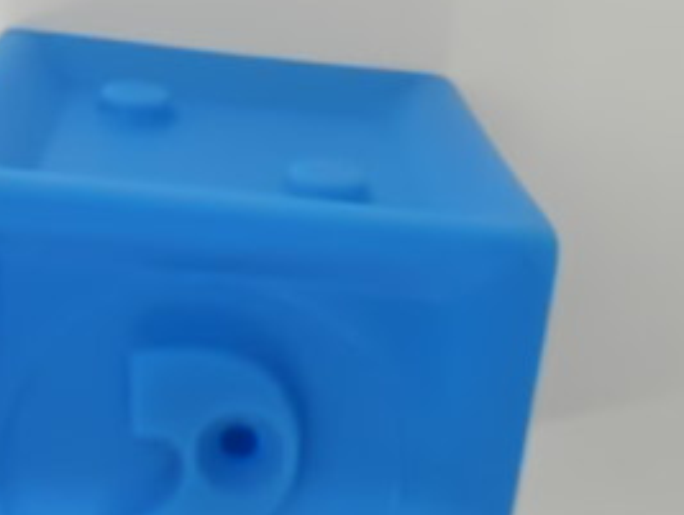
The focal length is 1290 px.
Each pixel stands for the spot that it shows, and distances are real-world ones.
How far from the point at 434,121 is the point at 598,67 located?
1.18 inches

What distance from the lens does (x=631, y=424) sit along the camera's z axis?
0.173 m

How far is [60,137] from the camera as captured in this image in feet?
0.382

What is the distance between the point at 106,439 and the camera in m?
0.113

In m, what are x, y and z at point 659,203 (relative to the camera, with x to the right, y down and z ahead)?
(0.039, -0.007, 0.163)

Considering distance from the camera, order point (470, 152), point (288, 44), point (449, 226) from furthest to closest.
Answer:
point (288, 44)
point (470, 152)
point (449, 226)

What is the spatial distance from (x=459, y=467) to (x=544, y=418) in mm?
61

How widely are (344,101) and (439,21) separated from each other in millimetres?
20

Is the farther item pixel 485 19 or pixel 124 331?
pixel 485 19

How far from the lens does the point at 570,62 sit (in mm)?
156

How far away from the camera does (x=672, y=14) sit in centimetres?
15.5

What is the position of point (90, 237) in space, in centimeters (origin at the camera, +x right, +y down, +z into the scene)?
(-2.1, -0.2, 10.6)

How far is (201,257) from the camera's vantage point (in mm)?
107

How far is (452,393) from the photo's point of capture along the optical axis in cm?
11.2

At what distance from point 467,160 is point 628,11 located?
0.041 metres

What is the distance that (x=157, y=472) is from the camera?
0.373ft

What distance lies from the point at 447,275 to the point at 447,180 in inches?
0.51

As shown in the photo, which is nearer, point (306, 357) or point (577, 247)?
point (306, 357)

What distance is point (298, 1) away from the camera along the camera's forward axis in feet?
0.495

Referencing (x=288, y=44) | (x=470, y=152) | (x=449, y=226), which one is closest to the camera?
(x=449, y=226)

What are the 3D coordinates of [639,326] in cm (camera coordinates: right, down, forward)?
(3.7, 0.8, 16.9)

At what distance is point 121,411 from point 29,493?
0.011 metres

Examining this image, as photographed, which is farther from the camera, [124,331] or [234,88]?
[234,88]
